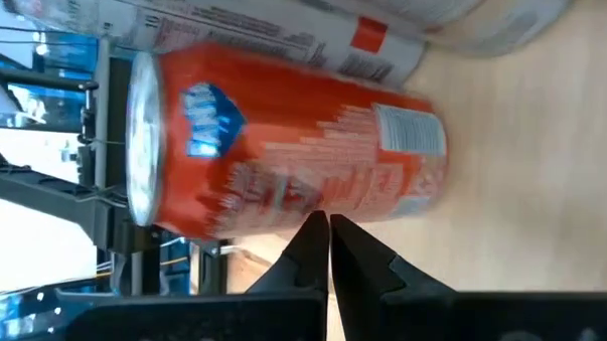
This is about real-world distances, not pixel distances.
Prompt: Point (211, 136) from point (45, 281), distance?
Response: around 320.7 centimetres

Prompt: Report the depth difference of point (436, 205) with respect to point (205, 222).
Response: around 4.9 centimetres

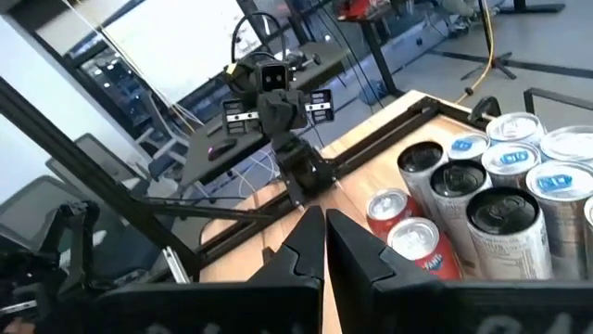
Prompt: Point (329, 78) from point (135, 313), distance?
Response: around 109.8 centimetres

Prompt: Report the depth difference of point (359, 110) with respect to point (135, 313).
Response: around 281.3 centimetres

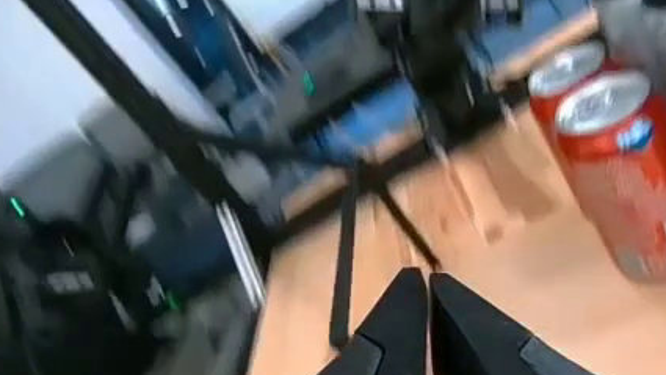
Prompt: Point (651, 99) from point (10, 137), distance?
Response: around 296.3 centimetres

Prompt: Report the depth difference of point (10, 137) with respect to point (651, 99).
Response: around 239.8 centimetres

